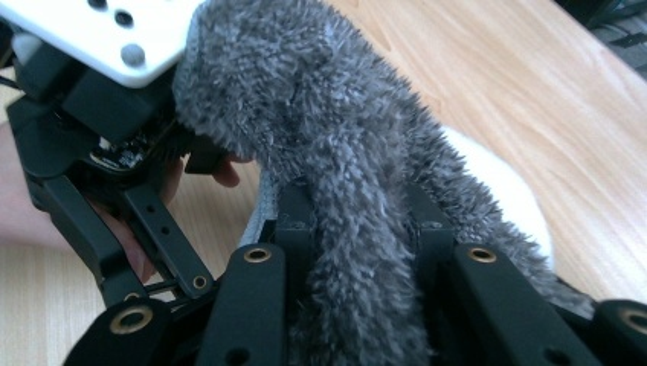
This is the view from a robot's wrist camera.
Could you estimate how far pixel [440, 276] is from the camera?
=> 73 millimeters
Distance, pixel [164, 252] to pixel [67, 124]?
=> 59 millimeters
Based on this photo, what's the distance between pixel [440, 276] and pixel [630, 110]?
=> 332 millimeters
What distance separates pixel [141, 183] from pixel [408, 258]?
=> 105 millimeters
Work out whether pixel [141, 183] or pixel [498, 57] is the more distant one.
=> pixel [498, 57]
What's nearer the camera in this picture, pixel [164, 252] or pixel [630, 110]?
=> pixel [164, 252]
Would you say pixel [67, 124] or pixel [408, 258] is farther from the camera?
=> pixel [67, 124]
